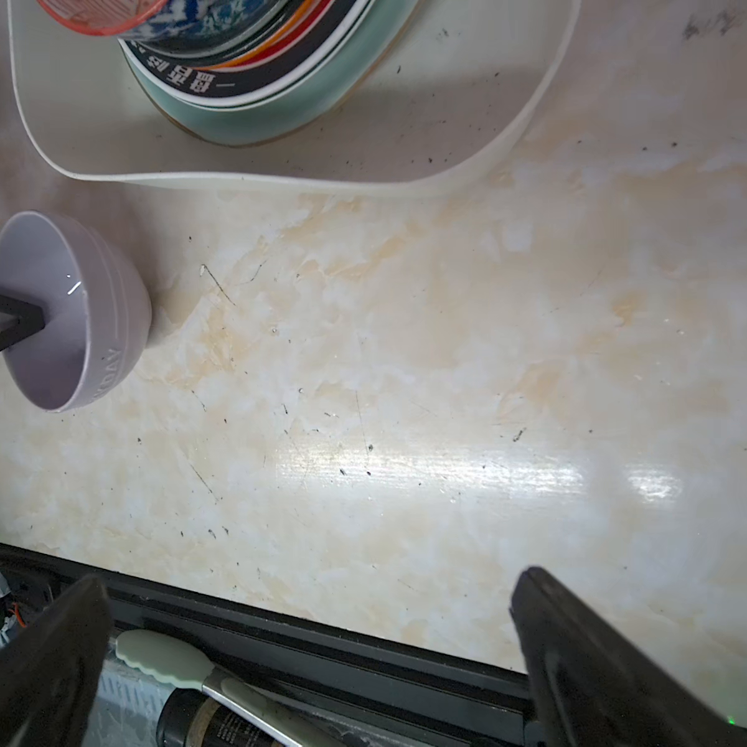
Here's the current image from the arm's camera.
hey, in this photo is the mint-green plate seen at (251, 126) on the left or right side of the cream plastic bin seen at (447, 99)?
left
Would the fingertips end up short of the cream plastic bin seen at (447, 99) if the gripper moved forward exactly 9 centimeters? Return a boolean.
true
